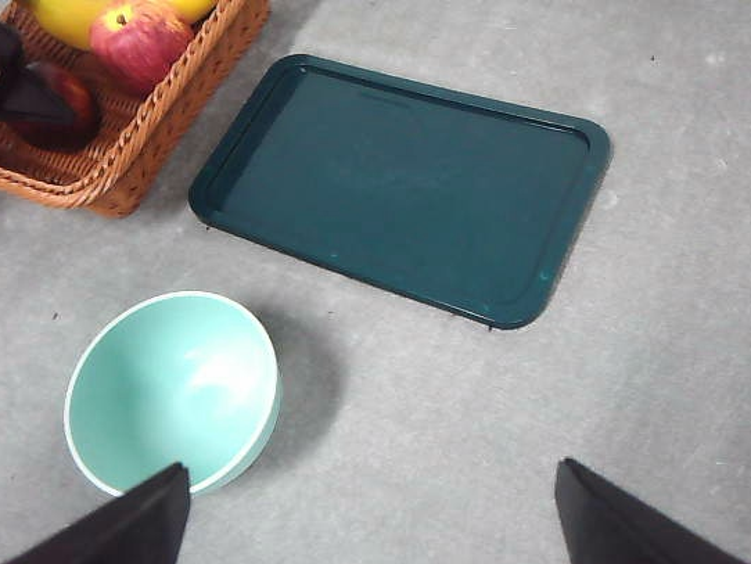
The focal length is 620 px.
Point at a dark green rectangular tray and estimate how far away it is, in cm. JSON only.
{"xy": [403, 180], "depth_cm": 43.7}
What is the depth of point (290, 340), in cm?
40.5
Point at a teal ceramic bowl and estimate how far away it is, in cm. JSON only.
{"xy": [173, 392], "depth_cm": 39.8}
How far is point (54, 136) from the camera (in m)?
0.464
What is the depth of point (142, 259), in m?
0.451
